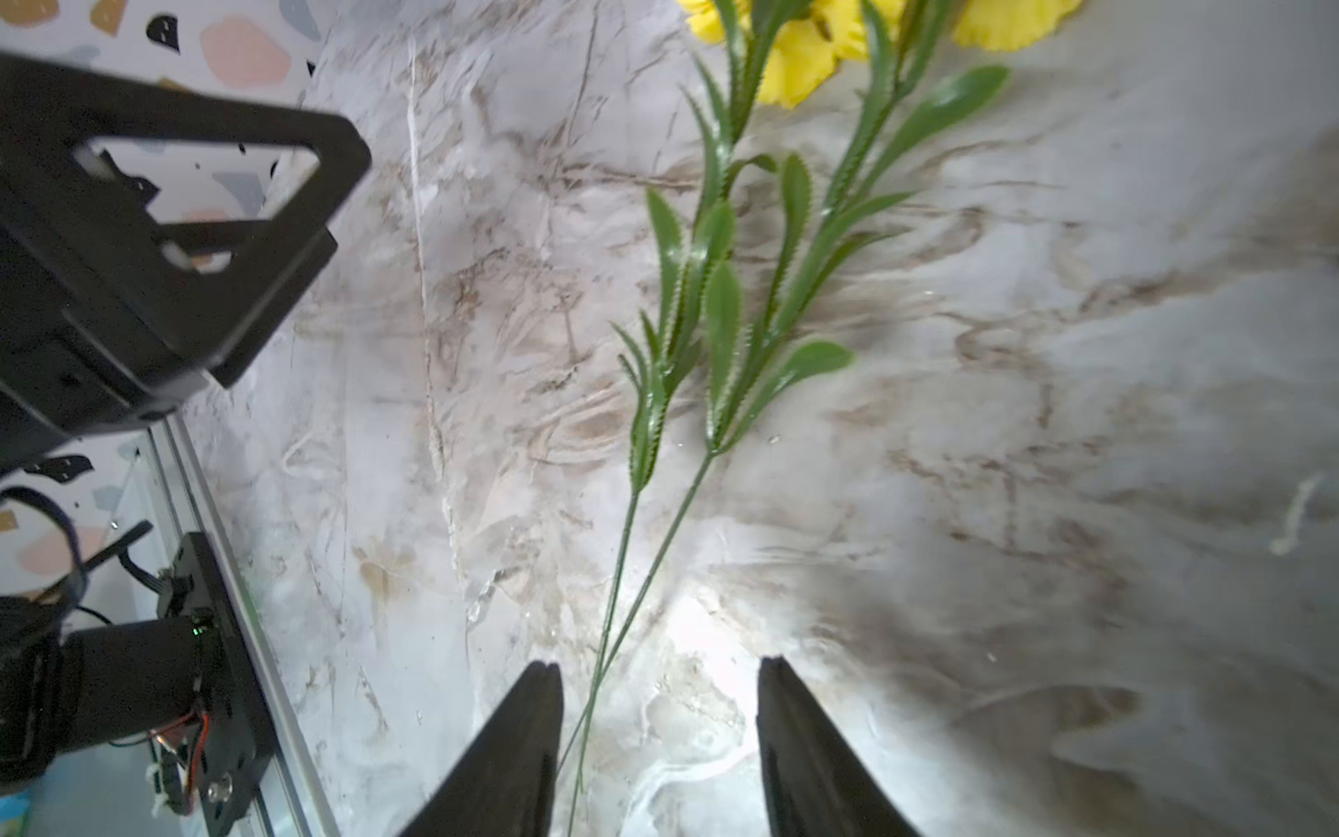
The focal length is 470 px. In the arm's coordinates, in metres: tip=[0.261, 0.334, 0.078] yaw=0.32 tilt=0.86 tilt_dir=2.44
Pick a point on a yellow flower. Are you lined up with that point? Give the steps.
Yellow flower: pixel (992, 30)
Going straight down, the gripper lands at: (764, 634)
Offset right in the image ≈ 0.079 m
Offset up in the image ≈ 0.161 m
Image right, in the arm's axes = (cos(yaw), sin(yaw)) = (cos(0.32), sin(0.32)) = (0.949, 0.315)
Image up, in the arm's axes = (-sin(yaw), cos(yaw)) = (-0.315, 0.949)
Move = offset right × image right + offset up × image up = 0.079 × (0.949, 0.315) + 0.161 × (-0.315, 0.949) = (0.024, 0.178) m
Target = tip + move = (0.261, 0.334) + (0.024, 0.178) = (0.285, 0.512) m
Distance to move = √(0.024² + 0.178²) = 0.180 m
Lined up (within 0.02 m)? 0.180 ≥ 0.02, so no
